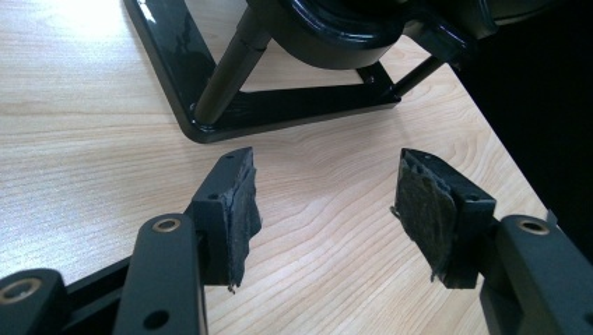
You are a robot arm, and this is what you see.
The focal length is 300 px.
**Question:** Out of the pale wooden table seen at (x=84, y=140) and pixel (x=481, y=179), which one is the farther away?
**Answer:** Pixel (x=481, y=179).

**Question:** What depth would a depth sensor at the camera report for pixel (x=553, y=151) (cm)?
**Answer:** Approx. 59.9 centimeters.

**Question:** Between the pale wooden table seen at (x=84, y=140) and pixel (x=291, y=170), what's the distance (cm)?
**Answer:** Approx. 12.6 centimeters.

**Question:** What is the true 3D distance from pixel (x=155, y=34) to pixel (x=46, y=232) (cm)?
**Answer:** Approx. 13.3 centimeters.

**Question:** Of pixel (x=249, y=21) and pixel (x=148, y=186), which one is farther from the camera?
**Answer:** Pixel (x=148, y=186).

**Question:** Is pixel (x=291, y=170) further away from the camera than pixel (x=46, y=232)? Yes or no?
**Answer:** Yes.

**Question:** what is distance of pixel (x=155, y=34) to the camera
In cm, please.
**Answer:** Approx. 19.4 centimeters.

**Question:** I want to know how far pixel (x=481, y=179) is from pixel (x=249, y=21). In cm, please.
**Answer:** Approx. 40.2 centimeters.

